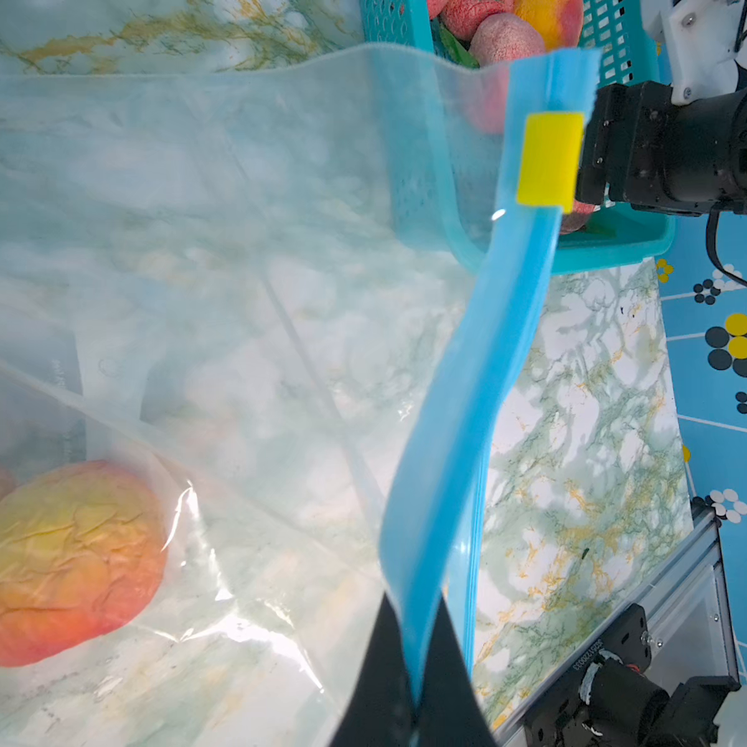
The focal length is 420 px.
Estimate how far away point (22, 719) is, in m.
0.207
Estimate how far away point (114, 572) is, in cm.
19.0
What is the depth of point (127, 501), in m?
0.203
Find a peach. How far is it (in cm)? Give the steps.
Location: (63, 558)
Edge pixels: (24, 484), (88, 640)
Span in pixels = sqrt((88 - 24)^2 + (640 - 484)^2) = 169 px
Physical span: about 7.1 cm
Depth = focal length * physical span / span in pixels = 420 * 7.1 / 169 = 17.6 cm
